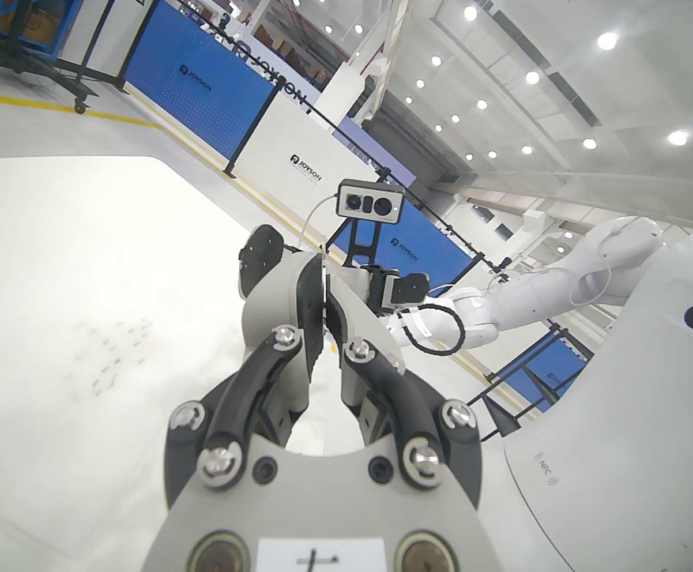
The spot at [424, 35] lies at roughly 530.2 centimeters from the camera.
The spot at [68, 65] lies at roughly 193.1 centimeters from the camera.
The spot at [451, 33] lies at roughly 508.0 centimeters from the camera.
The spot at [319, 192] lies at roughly 316.0 centimeters from the camera.
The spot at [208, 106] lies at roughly 279.6 centimeters from the camera.
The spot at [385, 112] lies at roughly 710.8 centimeters from the camera.
